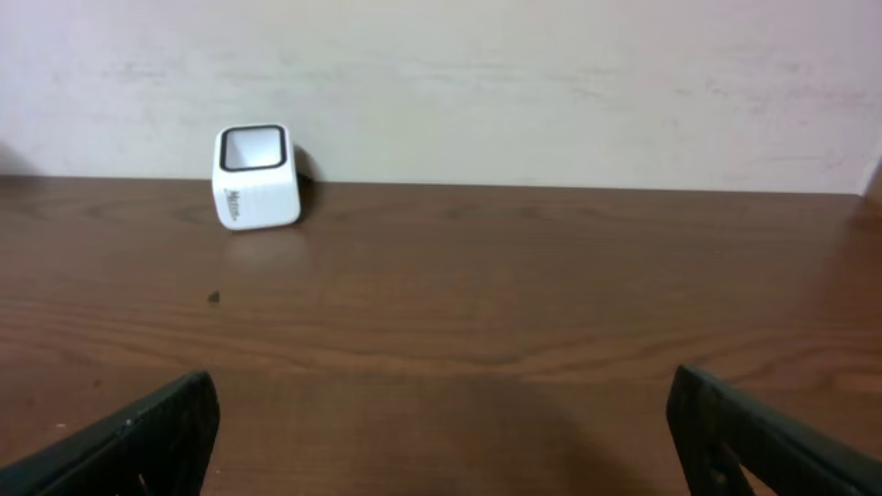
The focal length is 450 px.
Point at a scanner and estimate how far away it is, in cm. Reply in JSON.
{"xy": [255, 175], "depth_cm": 47.4}
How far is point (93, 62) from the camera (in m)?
0.553
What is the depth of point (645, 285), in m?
0.406
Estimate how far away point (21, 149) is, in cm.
61.9
